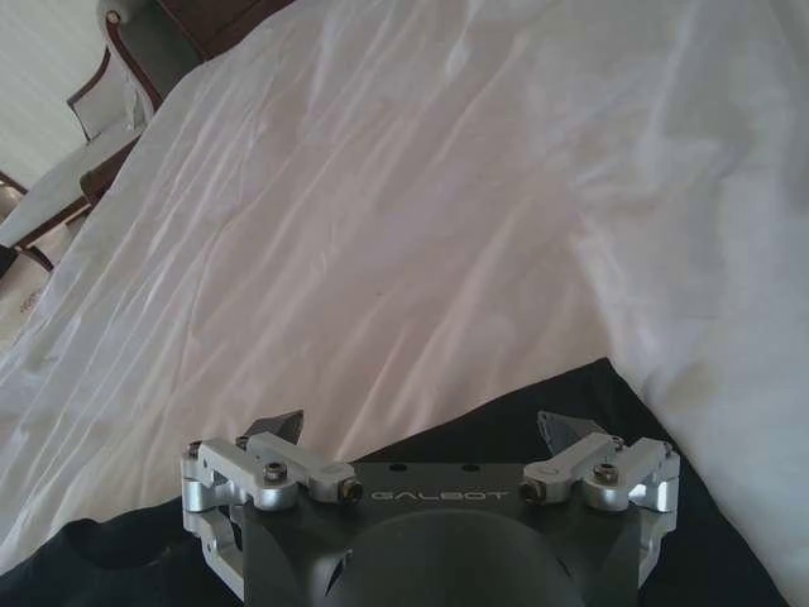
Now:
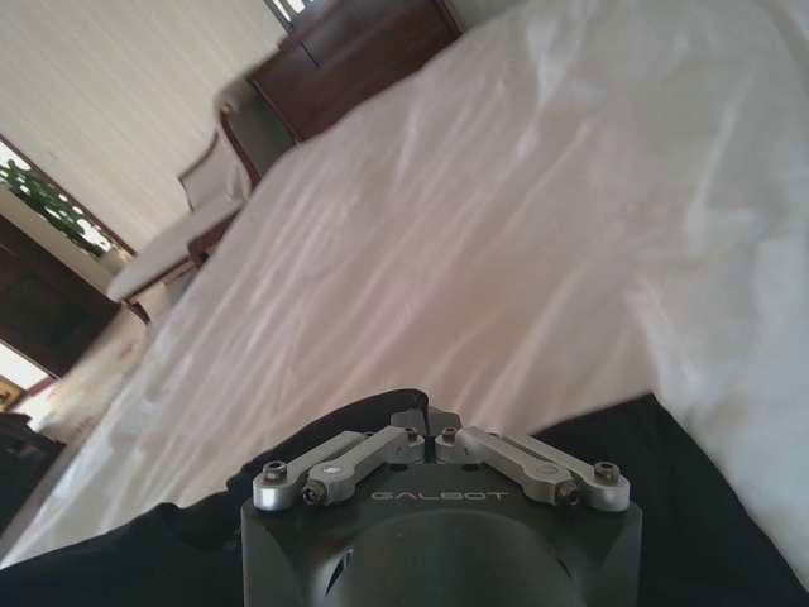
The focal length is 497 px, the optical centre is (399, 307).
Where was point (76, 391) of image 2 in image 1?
out of view
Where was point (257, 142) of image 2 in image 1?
[156, 60]
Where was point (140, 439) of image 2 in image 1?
[22, 419]
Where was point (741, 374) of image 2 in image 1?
[706, 340]
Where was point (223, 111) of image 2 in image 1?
[110, 21]
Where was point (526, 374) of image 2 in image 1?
[460, 338]
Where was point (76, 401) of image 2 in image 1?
out of view
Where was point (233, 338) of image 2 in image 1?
[128, 294]
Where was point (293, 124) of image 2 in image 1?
[198, 40]
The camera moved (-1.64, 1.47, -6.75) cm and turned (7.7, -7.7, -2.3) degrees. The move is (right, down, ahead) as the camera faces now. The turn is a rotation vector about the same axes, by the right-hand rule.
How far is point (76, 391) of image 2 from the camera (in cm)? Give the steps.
In image 1: out of view, so can't triangulate
Estimated depth ≈ 357.2 cm
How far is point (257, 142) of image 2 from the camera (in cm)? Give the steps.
In image 1: (156, 60)
Lens distortion: small
Without the rotation = (156, 60) rotated by (-7.7, 7.7, 2.3) degrees = (252, 141)
Disparity in x = 252 - 257 = -5 px, too small to triangulate
Estimated depth ≈ 296.4 cm
